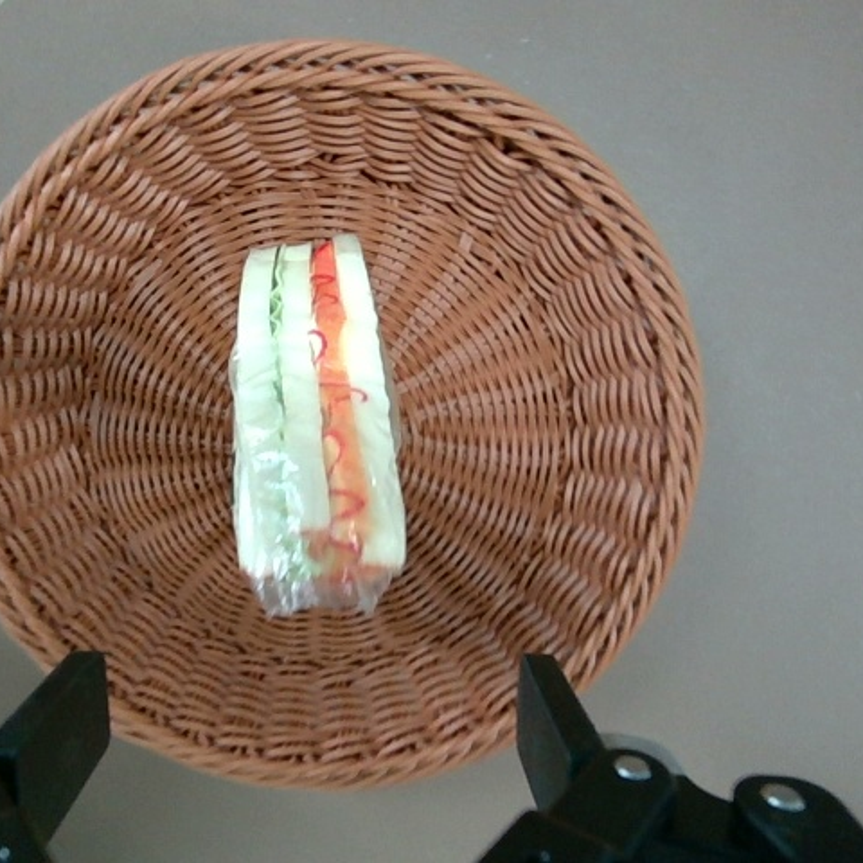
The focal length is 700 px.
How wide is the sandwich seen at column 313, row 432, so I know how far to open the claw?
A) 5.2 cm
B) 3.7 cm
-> A) 5.2 cm
